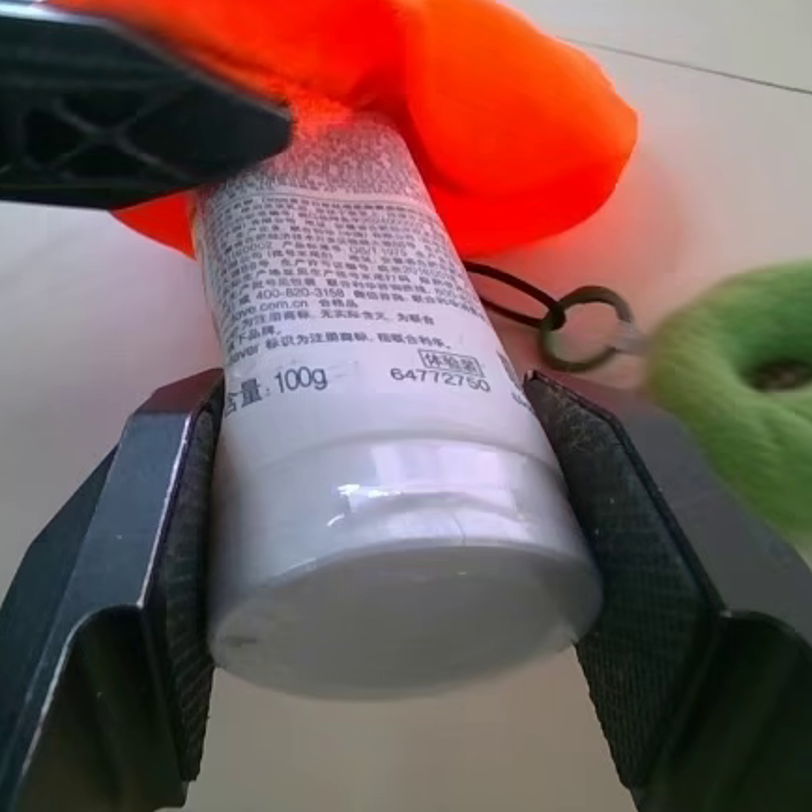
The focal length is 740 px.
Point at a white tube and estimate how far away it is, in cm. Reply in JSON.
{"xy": [401, 554], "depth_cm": 6.5}
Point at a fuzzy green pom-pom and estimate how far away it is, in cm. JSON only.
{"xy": [784, 367], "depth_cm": 14.5}
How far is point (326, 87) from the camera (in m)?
0.131
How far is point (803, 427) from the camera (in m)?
0.122
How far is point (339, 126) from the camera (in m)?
0.131
